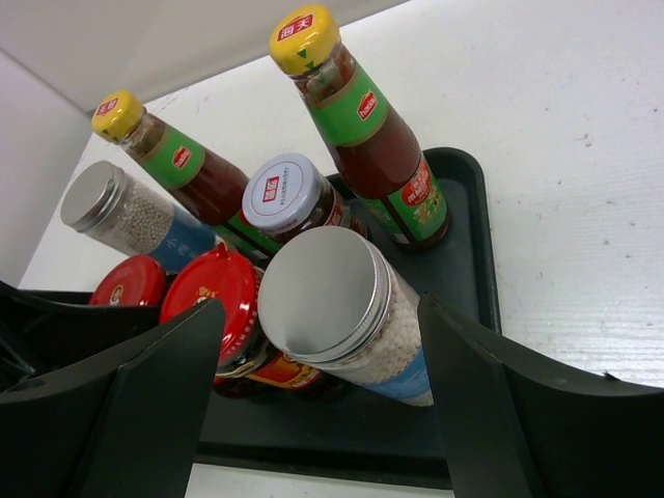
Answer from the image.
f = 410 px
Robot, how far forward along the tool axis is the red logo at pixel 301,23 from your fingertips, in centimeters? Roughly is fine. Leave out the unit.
11

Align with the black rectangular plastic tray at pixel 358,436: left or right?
right

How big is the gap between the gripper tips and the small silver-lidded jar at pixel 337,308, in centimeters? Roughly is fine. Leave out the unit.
1

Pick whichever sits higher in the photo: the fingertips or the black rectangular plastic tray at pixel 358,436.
the fingertips

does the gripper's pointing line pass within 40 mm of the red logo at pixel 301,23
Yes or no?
no

